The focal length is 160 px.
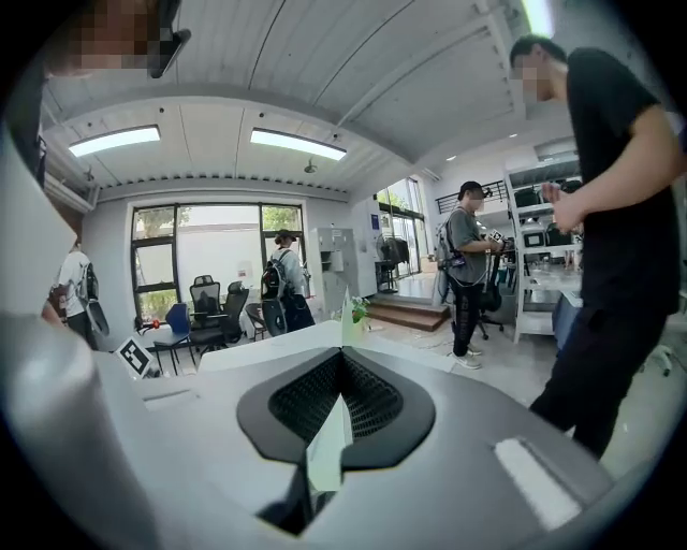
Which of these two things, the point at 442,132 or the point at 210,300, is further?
the point at 210,300

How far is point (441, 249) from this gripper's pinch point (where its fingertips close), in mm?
1535

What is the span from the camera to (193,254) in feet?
7.699

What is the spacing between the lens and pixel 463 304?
1187 millimetres

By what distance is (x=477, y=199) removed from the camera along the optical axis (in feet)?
3.664

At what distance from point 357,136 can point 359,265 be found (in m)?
2.477

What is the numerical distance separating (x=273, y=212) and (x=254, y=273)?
1386 mm

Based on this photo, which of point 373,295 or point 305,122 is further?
point 373,295

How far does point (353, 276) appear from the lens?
11.463 ft

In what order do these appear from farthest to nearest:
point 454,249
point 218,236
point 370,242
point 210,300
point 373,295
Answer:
point 370,242, point 373,295, point 218,236, point 210,300, point 454,249

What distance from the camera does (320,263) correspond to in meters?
3.086

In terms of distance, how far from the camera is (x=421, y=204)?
5.967m

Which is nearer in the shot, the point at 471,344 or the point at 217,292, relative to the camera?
the point at 471,344

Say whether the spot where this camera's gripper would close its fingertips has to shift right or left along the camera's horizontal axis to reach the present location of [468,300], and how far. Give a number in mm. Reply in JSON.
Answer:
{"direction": "right", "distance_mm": 1051}

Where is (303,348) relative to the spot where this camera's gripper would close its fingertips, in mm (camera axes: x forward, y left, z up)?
(513, 163, -278)

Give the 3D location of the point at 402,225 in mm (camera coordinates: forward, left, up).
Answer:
(5691, -2124, 1610)

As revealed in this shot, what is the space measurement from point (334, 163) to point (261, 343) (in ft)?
9.774

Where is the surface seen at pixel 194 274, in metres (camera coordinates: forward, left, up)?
(2.343, 2.734, -0.107)

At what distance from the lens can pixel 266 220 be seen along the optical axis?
3.214 meters

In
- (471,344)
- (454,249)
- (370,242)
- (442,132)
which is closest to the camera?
(454,249)

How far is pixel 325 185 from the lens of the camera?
345.9cm

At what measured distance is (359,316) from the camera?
0.669m

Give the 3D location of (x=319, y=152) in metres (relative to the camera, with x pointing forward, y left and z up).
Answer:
(1.793, 0.319, 1.485)

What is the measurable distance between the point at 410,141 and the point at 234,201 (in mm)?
3407

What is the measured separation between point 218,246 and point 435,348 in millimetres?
3826

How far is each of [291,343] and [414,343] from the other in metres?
1.698

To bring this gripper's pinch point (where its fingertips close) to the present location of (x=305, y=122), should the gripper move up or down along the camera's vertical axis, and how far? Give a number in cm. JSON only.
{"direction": "up", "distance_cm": 186.7}
